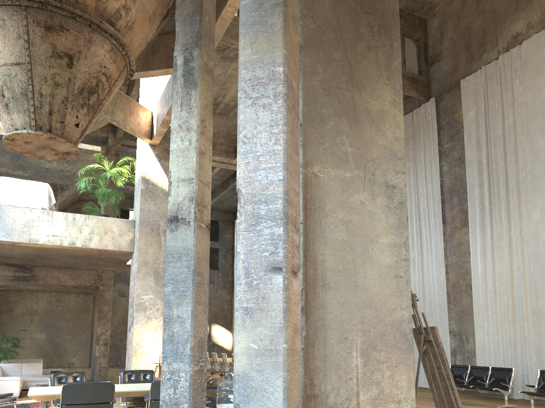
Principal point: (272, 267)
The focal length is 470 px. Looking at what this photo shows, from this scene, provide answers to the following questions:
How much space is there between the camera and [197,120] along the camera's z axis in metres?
4.61

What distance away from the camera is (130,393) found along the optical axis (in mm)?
6626

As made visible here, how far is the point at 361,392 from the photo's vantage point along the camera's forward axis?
3.71 m

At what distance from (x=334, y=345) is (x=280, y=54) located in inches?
83.5

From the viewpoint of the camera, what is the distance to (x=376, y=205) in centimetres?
404

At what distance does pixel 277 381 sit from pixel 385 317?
1619 mm

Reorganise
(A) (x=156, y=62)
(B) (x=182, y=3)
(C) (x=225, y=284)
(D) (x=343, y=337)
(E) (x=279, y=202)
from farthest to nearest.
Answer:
(C) (x=225, y=284) → (A) (x=156, y=62) → (B) (x=182, y=3) → (D) (x=343, y=337) → (E) (x=279, y=202)

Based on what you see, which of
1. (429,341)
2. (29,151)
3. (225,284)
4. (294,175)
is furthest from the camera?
(225,284)

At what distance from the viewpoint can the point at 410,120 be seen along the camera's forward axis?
49.1 feet

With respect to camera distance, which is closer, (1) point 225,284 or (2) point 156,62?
(2) point 156,62

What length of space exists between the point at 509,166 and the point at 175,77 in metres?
9.73

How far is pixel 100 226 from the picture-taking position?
10007 millimetres

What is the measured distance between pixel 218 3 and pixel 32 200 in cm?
618

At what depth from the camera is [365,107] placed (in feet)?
13.6

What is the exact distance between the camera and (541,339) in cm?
1052

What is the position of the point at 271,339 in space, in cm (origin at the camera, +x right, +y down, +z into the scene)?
(-1, 41, 265)

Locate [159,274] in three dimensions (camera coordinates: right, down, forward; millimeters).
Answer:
(-2413, 167, 10024)

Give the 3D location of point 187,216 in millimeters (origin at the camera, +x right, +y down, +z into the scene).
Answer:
(-819, -486, 4482)

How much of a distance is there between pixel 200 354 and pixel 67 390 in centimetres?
236

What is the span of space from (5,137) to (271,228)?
162 inches

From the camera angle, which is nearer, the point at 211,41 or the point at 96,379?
the point at 211,41

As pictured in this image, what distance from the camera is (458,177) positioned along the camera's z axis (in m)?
13.2
